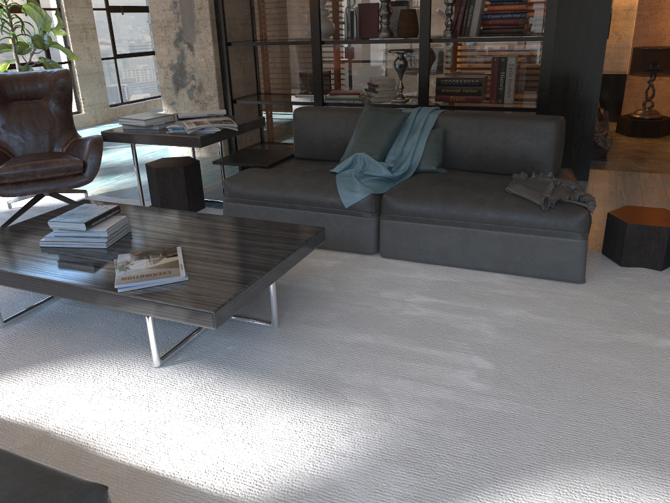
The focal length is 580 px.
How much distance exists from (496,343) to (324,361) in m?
0.69

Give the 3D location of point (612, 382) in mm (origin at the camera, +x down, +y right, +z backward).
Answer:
(457, 965, -2020)

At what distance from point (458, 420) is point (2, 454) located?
1277 mm

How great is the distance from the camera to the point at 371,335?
7.80ft

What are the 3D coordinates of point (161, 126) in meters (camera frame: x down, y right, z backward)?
(-0.83, -1.16, -3.86)

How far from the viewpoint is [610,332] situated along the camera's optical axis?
2.34 meters

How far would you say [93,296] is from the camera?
2157mm

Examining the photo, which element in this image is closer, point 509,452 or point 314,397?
point 509,452

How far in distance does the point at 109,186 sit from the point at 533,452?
4041 mm

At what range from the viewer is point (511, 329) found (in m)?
2.39

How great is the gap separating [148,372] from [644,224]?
238 centimetres

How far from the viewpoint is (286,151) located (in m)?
3.94

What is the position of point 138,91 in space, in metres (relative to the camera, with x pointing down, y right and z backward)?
(-2.36, -2.90, -8.57)

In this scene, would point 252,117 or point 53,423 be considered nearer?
point 53,423

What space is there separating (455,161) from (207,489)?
7.77 ft

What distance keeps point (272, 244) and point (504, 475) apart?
132 centimetres

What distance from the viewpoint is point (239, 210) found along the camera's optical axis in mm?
3428

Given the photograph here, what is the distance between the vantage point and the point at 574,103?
429cm

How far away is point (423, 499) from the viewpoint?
156 centimetres

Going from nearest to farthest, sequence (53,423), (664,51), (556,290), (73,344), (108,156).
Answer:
(53,423), (73,344), (556,290), (108,156), (664,51)

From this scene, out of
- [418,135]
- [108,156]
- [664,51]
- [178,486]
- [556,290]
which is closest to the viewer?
[178,486]

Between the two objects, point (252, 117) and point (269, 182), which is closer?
point (269, 182)

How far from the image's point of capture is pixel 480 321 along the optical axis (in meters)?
2.46
